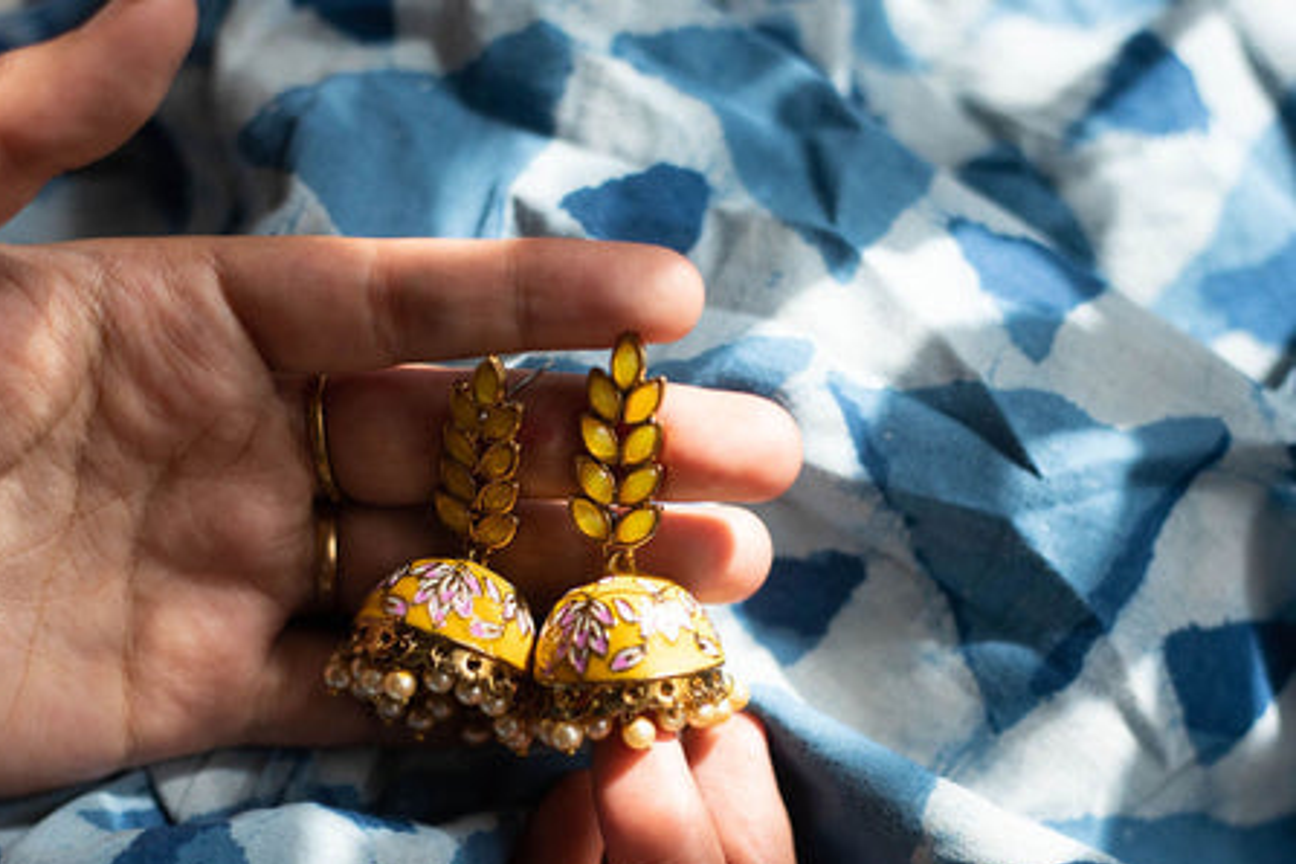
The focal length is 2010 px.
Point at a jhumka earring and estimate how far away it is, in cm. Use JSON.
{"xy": [624, 610], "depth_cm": 29.0}
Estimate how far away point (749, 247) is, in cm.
34.1
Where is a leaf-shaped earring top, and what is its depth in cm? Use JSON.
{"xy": [621, 456], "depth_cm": 29.8}
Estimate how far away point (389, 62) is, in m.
0.353
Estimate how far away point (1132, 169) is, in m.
0.359
